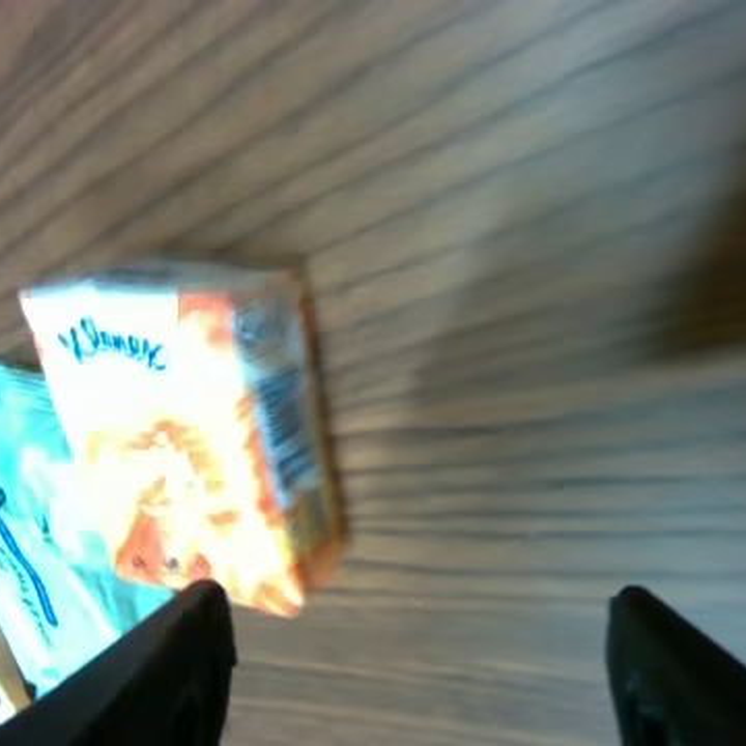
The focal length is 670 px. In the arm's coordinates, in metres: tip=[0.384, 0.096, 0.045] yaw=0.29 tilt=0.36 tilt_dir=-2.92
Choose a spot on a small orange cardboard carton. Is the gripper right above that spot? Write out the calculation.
Small orange cardboard carton: at (193, 448)
Spot straight below the gripper: (512, 449)
Gap right in the image ≈ -0.060 m
Gap up in the image ≈ 0.001 m
Image right, in the arm's axes = (cos(yaw), sin(yaw)) = (cos(0.29), sin(0.29)) = (0.958, 0.286)
Image up, in the arm's axes = (-sin(yaw), cos(yaw)) = (-0.286, 0.958)
Move = gap right · image right + gap up · image up = -0.060 · (0.958, 0.286) + 0.001 · (-0.286, 0.958) = (-0.058, -0.016) m
Target = tip + move = (0.384, 0.096) + (-0.058, -0.016) = (0.326, 0.080) m
Length of the move = √((-0.058)² + (-0.016)²) = 0.060 m
Lined up (within 0.02 m)? 0.060 ≥ 0.02, so no
